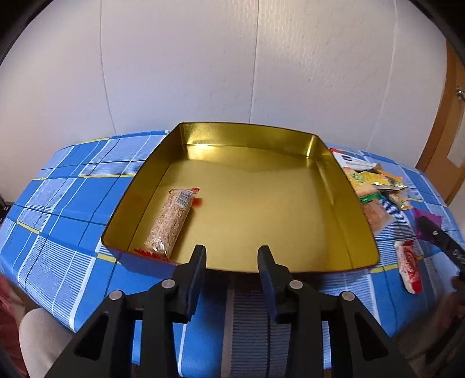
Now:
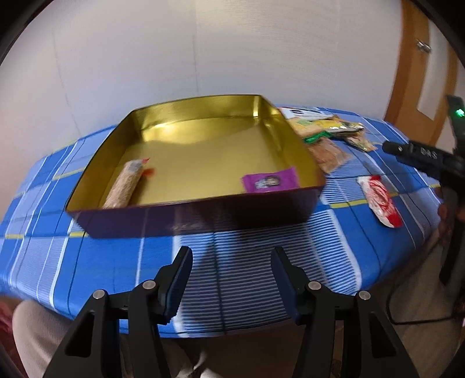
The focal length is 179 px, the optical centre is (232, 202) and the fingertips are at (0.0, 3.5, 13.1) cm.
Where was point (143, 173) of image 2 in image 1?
[191, 205]
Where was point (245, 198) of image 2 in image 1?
[302, 272]
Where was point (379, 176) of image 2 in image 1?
[411, 240]
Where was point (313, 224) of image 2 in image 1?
[354, 289]
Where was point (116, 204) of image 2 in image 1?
[164, 244]
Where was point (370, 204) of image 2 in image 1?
[400, 269]
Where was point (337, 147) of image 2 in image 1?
[383, 208]
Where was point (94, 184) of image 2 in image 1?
[134, 208]
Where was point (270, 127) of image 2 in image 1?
[323, 173]
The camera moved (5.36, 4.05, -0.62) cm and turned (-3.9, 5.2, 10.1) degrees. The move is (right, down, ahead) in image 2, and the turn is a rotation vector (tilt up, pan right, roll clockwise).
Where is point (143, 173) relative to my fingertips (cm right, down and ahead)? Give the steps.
In image 1: (191, 205)
Lens distortion: too large to triangulate
Estimated depth ≈ 23.8 cm
Right of the camera ≈ -13.1 cm
Down from the camera ≈ -4.3 cm
Offset = (right, down, depth) - fingertips = (-13.1, -4.3, 23.8) - (0.0, 3.5, 13.1) = (-13.1, -7.8, 10.7) cm
Between the fingers? no
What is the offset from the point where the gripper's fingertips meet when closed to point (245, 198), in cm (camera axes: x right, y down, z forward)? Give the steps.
In image 1: (302, 272)
Lens distortion: too large to triangulate
Estimated depth ≈ 14.0 cm
Right of the camera = (x - centre x) * depth / focal length = (245 - 232) * 14.0 / 179 = 1.0 cm
Down from the camera = (y - centre y) * depth / focal length = (198 - 202) * 14.0 / 179 = -0.3 cm
Offset = (right, down, depth) - fingertips = (1.0, -0.3, 14.0) - (0.0, 3.5, 13.1) = (1.0, -3.8, 0.9) cm
Between the fingers? no
